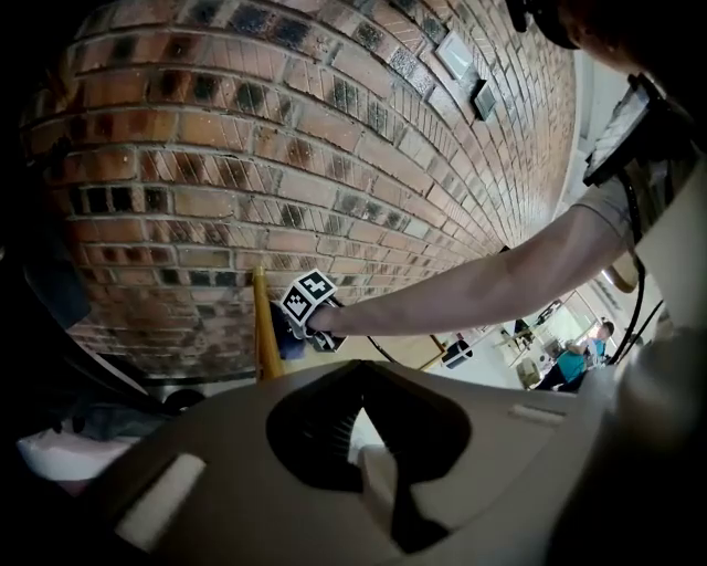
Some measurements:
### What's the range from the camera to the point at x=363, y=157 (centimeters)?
28.5 cm.

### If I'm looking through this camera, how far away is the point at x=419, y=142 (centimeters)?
29.7 cm.

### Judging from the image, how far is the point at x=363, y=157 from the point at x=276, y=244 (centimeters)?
25.9 cm.

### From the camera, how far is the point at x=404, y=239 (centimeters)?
53.1 cm.

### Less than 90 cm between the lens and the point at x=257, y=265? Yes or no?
Yes.

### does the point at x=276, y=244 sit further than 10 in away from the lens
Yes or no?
Yes.

